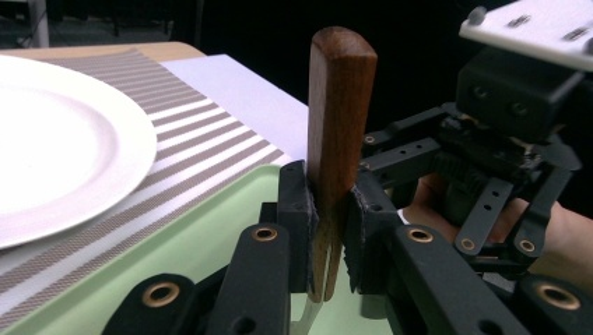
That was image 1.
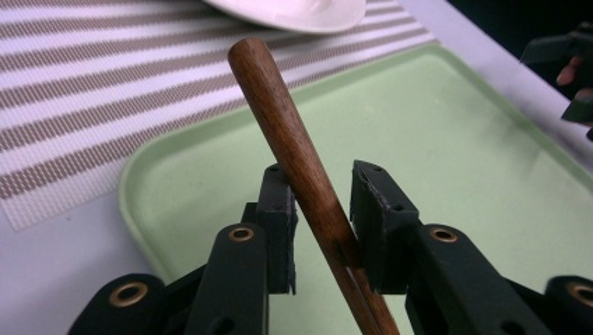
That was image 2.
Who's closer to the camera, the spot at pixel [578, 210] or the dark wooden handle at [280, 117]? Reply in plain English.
The dark wooden handle at [280, 117], I think.
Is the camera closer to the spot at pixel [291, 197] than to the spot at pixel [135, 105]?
Yes.
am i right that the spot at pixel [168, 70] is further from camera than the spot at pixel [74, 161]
Yes.
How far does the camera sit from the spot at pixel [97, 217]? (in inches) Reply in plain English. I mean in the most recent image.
About 5.2 in.
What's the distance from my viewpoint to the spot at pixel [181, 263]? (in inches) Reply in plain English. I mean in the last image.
Approximately 5.2 in.
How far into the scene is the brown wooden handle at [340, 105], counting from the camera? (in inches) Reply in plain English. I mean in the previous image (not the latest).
It's about 2.8 in away.
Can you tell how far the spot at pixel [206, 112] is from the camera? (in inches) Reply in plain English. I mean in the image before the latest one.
Around 15.6 in.
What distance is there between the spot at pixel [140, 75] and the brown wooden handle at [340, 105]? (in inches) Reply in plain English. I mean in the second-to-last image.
Best guess: 16.2 in.
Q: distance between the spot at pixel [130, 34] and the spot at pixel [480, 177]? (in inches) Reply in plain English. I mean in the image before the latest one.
Just about 99.4 in.
